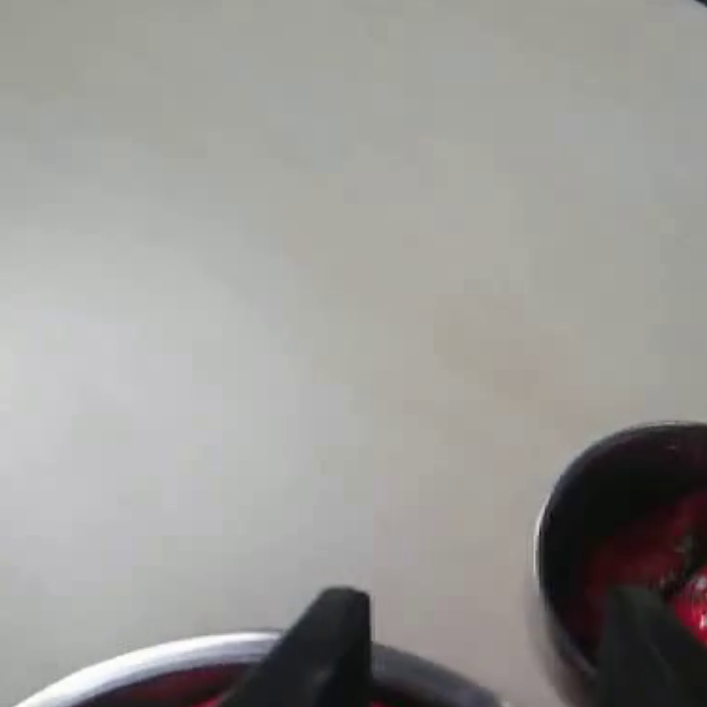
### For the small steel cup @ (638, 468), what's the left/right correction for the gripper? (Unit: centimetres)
right by 3.7

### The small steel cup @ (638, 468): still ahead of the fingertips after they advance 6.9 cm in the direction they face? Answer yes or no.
yes

